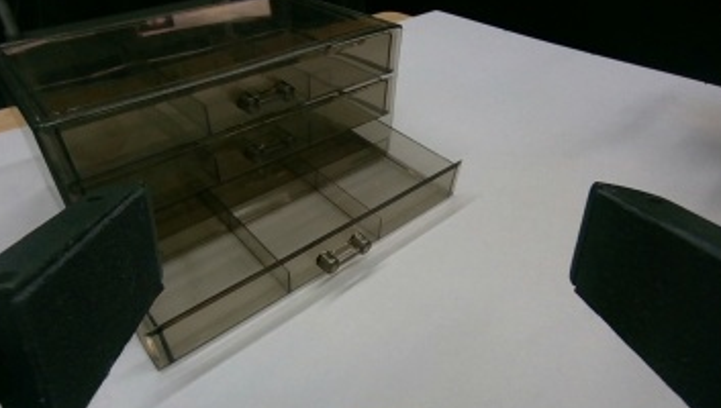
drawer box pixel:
211,107
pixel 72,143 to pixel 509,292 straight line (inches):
9.6
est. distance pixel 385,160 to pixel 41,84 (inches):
9.7
